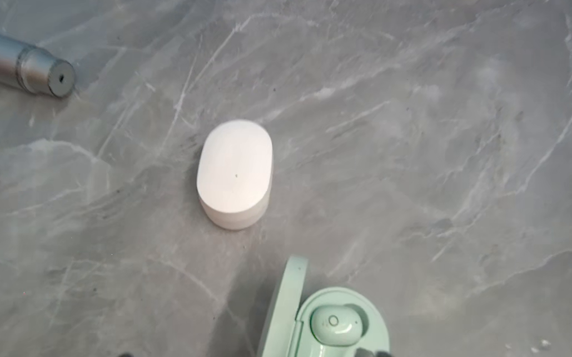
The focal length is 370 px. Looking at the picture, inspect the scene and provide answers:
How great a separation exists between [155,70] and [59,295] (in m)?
0.164

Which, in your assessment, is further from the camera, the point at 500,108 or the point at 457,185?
the point at 500,108

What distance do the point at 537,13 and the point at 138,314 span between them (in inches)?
14.31

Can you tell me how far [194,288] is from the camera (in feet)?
0.632

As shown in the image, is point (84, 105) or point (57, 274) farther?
point (84, 105)

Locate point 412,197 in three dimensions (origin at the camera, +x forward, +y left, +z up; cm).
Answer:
(22.5, -7.2, -1.0)

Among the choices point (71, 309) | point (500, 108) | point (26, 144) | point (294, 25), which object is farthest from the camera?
point (294, 25)

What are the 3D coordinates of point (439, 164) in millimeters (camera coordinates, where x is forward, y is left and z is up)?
(238, -93, 9)

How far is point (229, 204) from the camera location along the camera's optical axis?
0.623 feet

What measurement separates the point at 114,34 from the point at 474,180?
0.290 metres

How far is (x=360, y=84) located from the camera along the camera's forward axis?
0.897 feet

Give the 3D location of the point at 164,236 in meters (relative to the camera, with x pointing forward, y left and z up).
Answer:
(0.207, 0.070, -0.030)

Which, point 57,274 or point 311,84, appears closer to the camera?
point 57,274

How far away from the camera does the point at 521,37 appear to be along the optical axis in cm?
30.3

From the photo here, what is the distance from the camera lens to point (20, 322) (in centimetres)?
18.0

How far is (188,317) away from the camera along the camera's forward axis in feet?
0.607

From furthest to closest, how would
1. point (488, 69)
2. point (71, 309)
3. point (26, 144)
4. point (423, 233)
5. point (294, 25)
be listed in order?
1. point (294, 25)
2. point (488, 69)
3. point (26, 144)
4. point (423, 233)
5. point (71, 309)

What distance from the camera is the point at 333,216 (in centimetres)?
21.7

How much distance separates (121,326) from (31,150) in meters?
0.136

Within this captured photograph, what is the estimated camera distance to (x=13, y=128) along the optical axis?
0.246 m

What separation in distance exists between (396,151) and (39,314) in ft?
0.717

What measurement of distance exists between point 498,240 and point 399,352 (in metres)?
0.081

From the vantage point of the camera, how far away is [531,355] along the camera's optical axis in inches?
7.21
